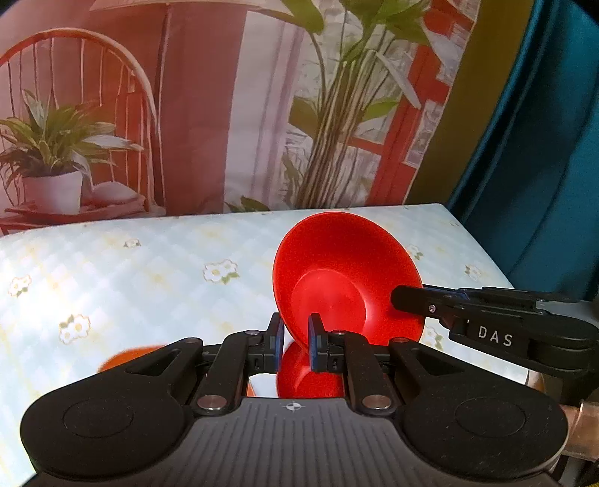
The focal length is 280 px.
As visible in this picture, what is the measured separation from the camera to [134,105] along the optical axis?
0.316 metres

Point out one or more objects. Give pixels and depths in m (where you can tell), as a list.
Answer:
- red bowl (337, 277): 0.218 m
- flowered tablecloth (112, 270): 0.306 m
- orange dish (127, 355)
- dark teal curtain (542, 168)

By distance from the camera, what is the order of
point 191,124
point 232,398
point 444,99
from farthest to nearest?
point 444,99, point 191,124, point 232,398

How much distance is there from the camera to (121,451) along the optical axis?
0.121 ft

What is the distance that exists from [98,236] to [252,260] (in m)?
0.239

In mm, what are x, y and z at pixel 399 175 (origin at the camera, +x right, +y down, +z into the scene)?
(219, -159, 535)

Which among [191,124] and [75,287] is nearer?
[75,287]

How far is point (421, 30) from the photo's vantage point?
31.3 centimetres

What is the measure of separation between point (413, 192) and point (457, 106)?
22.4 centimetres

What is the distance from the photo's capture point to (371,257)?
0.212 m

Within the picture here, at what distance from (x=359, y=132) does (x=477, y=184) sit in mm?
418

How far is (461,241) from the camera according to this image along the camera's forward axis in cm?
50.3

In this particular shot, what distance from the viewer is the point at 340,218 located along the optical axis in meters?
0.200

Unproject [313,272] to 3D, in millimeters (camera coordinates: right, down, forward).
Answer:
(15, 15, 212)

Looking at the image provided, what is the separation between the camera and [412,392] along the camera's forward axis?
0.067 meters

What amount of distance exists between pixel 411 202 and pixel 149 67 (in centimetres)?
58.1

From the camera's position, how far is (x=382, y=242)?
0.205 m

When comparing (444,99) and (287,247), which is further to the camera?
(444,99)
